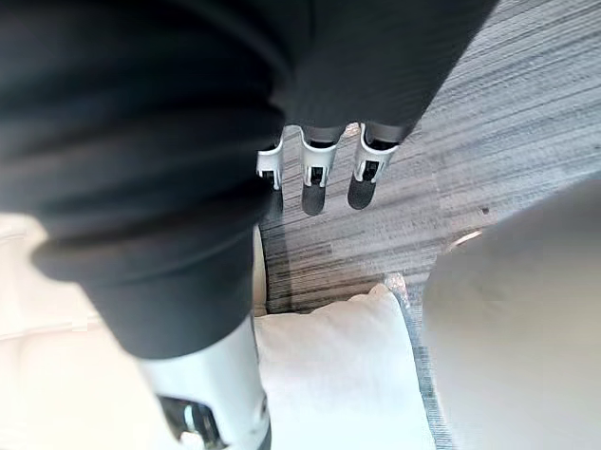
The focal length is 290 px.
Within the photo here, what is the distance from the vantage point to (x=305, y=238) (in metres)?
0.683

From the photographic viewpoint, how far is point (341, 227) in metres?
0.649

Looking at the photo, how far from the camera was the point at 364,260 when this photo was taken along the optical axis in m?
0.613

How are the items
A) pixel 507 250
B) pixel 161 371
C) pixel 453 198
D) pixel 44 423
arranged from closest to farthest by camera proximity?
pixel 161 371, pixel 507 250, pixel 44 423, pixel 453 198

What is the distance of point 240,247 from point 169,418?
47 mm

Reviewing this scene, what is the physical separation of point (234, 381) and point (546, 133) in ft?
2.142

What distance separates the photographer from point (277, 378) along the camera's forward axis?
0.378 metres

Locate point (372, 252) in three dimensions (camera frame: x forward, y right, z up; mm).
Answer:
(608, 152, -57)

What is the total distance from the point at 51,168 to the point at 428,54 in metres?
0.076

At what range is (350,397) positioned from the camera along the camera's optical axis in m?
0.405

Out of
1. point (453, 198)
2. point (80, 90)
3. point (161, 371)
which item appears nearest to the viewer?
point (80, 90)

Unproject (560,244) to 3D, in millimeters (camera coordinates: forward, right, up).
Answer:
(95, 84, -6)

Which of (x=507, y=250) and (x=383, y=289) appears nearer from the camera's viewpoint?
(x=507, y=250)

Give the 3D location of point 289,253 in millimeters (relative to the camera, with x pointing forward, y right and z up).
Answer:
(697, -27, -68)

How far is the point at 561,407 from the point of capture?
0.085m

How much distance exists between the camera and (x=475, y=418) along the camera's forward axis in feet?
0.339

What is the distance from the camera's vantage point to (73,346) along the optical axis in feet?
1.282

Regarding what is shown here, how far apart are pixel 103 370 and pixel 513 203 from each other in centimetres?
68.5

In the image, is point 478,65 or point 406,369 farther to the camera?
point 478,65

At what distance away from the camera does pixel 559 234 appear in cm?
9.6

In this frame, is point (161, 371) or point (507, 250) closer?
point (161, 371)

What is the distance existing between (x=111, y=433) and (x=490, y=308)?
0.451 meters

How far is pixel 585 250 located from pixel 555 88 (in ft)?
1.981
